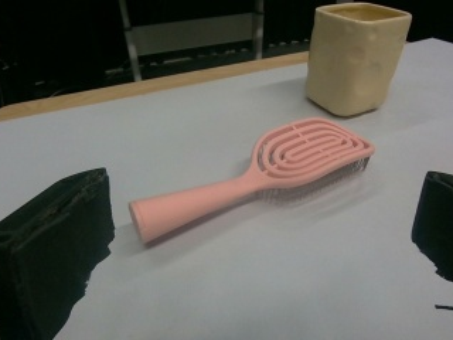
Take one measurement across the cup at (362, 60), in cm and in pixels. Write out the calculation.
Actual size ~ 10.0 cm
Opposite edges: (310, 49), (395, 68)
Size in the image = sqrt((395 - 310)**2 + (68 - 49)**2) = 87 px
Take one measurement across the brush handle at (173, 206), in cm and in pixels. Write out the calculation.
Actual size ~ 8.7 cm
Opposite edges: (135, 224), (238, 177)
Size in the image = sqrt((238 - 135)**2 + (224 - 177)**2) = 113 px
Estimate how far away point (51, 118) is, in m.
0.38
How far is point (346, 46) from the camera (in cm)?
32.2
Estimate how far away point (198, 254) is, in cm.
22.2
